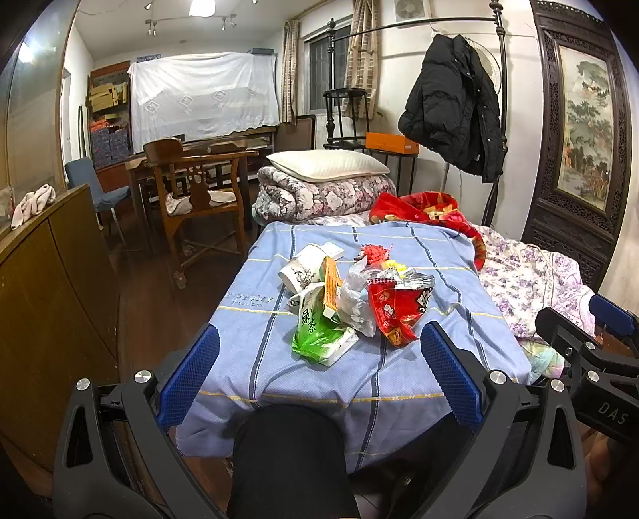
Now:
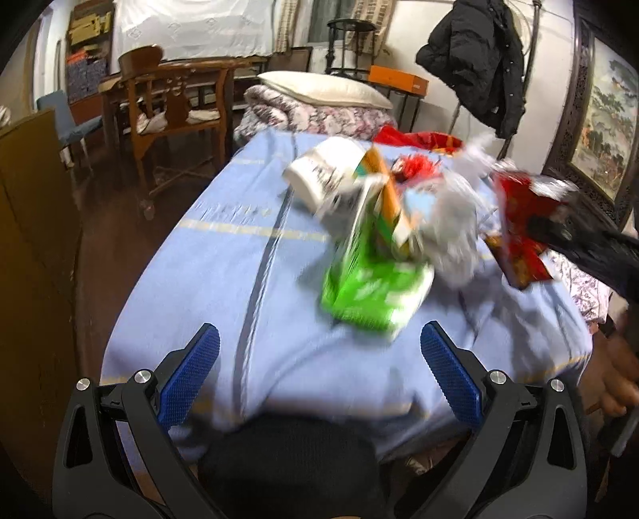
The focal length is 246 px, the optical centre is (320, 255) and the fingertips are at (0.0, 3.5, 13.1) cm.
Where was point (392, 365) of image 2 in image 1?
[327, 378]
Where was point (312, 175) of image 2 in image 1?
[293, 276]
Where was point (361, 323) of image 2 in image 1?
[311, 357]
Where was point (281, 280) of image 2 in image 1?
[275, 338]
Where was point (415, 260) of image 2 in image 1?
[342, 325]
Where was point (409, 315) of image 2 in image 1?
[341, 353]
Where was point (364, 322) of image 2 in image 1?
[312, 356]
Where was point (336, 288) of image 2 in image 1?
[298, 340]
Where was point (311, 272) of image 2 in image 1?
[291, 333]
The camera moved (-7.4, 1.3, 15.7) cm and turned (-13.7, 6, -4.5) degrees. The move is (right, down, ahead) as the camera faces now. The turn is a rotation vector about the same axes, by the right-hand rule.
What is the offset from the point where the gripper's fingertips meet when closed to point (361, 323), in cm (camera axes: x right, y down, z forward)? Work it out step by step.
In image 1: (311, 357)
Lens distortion: small
With the camera's turn undone = (311, 357) rotated by (13.7, -6, 4.5) degrees = (281, 292)
Parallax in x = 281 - 361 = -80 px
Pixels from centre = 281 - 320 = -39 px
Depth = (focal length * move right - pixels from centre * move ahead) / parallax = (246 * (-7.4) - (-39) * 15.7) / (-80) = (-1820.4 - (-612.3)) / (-80) = -1208.1 / (-80) = 15.1 cm
Right of the camera ~ 2.6 cm
Down from the camera ~ 4.3 cm
Offset = (right, down, depth) - fingertips = (2.6, 4.3, 15.1) - (0.0, 3.5, 13.1) = (2.6, 0.8, 2.0) cm
Between the fingers? no
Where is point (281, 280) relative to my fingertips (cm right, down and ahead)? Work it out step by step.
In image 1: (275, 338)
Lens distortion: too large to triangulate
Estimated depth ~ 17.4 cm
Right of the camera = (x - centre x) * depth / focal length = (281 - 320) * 17.4 / 246 = -2.8 cm
Down from the camera = (y - centre y) * depth / focal length = (280 - 255) * 17.4 / 246 = 1.8 cm
Offset = (right, down, depth) - fingertips = (-2.8, 1.8, 17.4) - (0.0, 3.5, 13.1) = (-2.8, -1.7, 4.3) cm
Between the fingers? no
